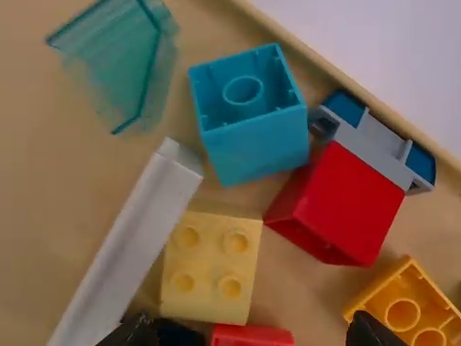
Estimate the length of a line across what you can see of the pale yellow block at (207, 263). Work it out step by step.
True size ~ 4.5 cm
Edges: (199, 321), (216, 202)
Size in pixels = sqrt((216 - 199)**2 + (321 - 202)**2) = 120 px
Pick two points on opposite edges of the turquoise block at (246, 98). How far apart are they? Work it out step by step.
True size ~ 4.2 cm
Edges: (233, 54), (268, 174)
Size in pixels = sqrt((268 - 233)**2 + (174 - 54)**2) = 125 px
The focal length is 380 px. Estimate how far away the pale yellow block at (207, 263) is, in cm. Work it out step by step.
Distance = focal length * true size / size in pixels = 380 * 4.5 / 120 = 14.2 cm
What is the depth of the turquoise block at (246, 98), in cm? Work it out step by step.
Distance = focal length * true size / size in pixels = 380 * 4.2 / 125 = 12.8 cm
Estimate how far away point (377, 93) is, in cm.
14.0
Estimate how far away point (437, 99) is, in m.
0.142
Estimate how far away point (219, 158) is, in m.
0.119
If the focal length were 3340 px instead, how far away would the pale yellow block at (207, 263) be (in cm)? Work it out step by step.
Distance = focal length * true size / size in pixels = 3340 * 4.5 / 120 = 125.2 cm
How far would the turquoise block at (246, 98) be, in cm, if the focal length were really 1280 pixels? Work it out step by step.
Distance = focal length * true size / size in pixels = 1280 * 4.2 / 125 = 43.0 cm
